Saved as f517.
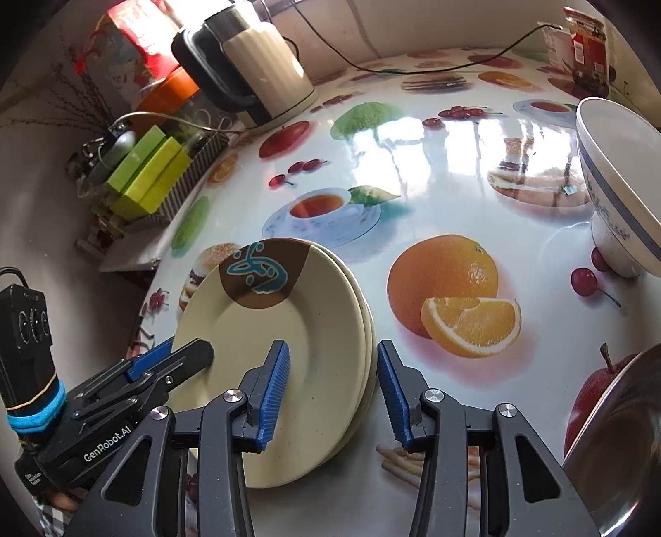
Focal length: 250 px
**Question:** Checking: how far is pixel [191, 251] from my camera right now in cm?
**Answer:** Roughly 27.6 cm from the viewpoint.

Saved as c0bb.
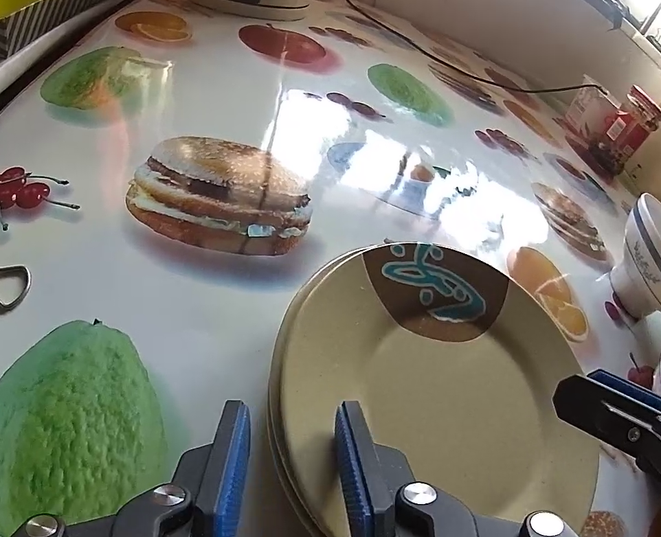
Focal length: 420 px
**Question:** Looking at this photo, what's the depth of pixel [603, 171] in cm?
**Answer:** Approximately 50.7 cm.

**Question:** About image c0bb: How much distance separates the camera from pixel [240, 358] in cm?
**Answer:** The camera is 15.8 cm from pixel [240, 358].

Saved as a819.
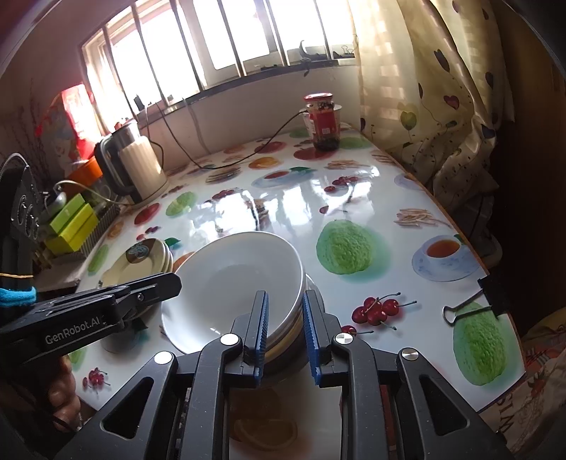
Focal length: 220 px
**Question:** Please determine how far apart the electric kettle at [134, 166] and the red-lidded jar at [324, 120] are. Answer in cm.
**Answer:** Close to 48.7 cm.

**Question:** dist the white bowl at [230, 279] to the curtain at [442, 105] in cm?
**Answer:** Close to 64.6 cm.

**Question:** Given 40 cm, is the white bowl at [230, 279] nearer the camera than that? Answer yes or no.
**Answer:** yes

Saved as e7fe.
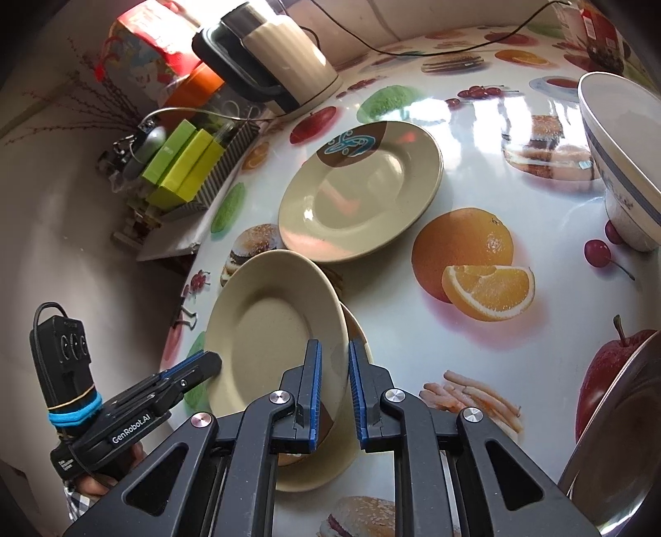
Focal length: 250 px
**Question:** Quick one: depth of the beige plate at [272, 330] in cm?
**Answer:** It's roughly 16.9 cm from the lens.

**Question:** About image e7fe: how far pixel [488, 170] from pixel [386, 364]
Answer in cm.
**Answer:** About 14.9 cm, straight-line.

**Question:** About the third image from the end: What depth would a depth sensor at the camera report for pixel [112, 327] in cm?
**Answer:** It's about 14.6 cm away.

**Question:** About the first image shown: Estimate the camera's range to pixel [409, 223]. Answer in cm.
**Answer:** It's roughly 15.8 cm from the lens.

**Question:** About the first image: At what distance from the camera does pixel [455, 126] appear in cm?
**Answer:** It's 18.3 cm away.

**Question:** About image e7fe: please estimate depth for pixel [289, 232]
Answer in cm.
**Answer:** About 20.7 cm from the camera.

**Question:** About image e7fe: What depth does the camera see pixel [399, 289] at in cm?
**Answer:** 15.0 cm or so.

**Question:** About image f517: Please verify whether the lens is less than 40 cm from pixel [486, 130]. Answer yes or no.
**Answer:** yes

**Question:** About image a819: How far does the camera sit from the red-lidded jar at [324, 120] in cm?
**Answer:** Roughly 41.8 cm from the viewpoint.

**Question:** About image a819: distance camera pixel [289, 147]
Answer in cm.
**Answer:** Maybe 54.0 cm.

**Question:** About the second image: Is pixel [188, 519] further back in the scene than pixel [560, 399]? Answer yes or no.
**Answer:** no

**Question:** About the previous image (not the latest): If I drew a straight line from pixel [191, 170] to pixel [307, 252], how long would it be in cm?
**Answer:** The distance is about 52.7 cm.

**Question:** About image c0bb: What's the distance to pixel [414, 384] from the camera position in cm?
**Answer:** About 15.3 cm.

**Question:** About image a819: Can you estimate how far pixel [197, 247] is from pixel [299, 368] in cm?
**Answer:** Just about 24.9 cm.

